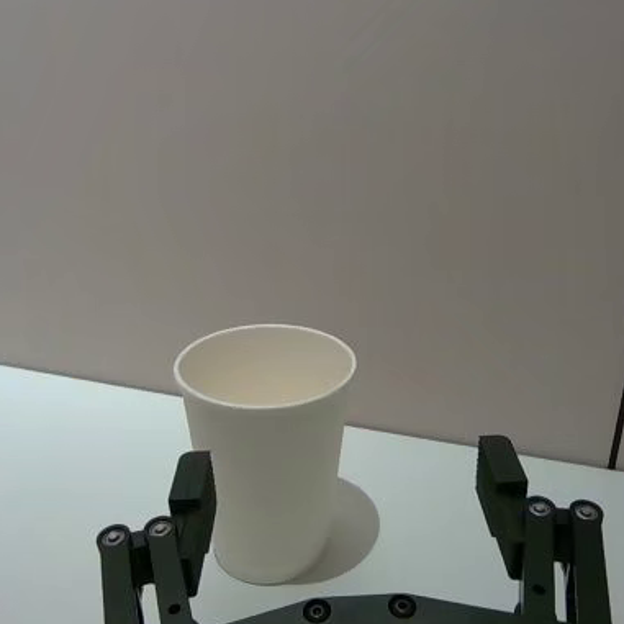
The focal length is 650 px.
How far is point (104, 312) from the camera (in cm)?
49.9
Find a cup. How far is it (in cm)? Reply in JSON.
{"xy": [266, 447], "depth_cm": 29.6}
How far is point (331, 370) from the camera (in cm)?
34.2
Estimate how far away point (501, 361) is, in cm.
41.3
